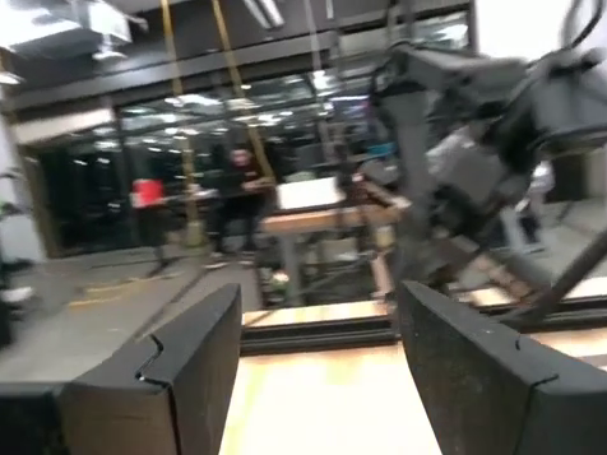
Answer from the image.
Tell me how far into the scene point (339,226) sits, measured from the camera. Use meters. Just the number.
1.82

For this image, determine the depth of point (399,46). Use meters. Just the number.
0.56

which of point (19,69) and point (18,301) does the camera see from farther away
point (19,69)

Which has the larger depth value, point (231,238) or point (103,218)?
point (103,218)

